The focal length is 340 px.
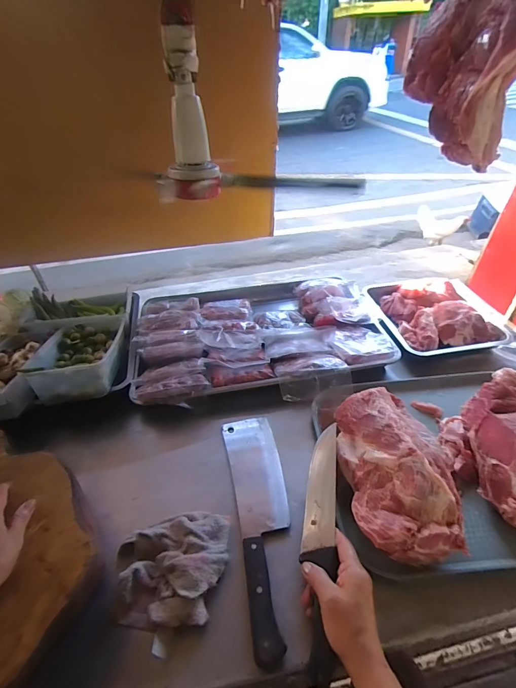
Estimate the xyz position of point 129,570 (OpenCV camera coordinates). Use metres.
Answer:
(-0.174, 0.306, 0.463)

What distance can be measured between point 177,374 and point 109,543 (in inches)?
11.90

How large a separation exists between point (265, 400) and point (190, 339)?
216mm

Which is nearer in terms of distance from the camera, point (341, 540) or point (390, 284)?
point (341, 540)

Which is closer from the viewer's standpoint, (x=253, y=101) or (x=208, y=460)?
(x=208, y=460)

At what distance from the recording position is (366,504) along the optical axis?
0.48 m

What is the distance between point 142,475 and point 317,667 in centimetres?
36.6

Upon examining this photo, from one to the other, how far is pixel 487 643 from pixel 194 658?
2.522 feet

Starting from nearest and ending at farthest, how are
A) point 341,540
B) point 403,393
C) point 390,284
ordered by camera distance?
point 341,540
point 403,393
point 390,284

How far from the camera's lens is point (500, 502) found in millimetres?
488

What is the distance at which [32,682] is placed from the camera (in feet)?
1.33

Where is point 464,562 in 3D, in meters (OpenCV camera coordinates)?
(0.281, 0.298, 0.466)

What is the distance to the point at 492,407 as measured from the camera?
22.26 inches

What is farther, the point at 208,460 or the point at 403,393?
the point at 403,393

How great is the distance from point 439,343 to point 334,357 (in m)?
0.27

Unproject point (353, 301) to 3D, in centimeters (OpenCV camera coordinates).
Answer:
(23.8, -10.6, 85.7)

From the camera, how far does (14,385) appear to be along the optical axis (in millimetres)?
597

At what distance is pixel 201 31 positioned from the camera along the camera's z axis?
0.81m

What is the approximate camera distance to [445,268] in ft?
8.01

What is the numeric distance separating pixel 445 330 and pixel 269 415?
17.86 inches

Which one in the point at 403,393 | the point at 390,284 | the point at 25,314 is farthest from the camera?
the point at 390,284

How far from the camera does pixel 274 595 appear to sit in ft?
1.50

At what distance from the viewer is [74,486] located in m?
0.50
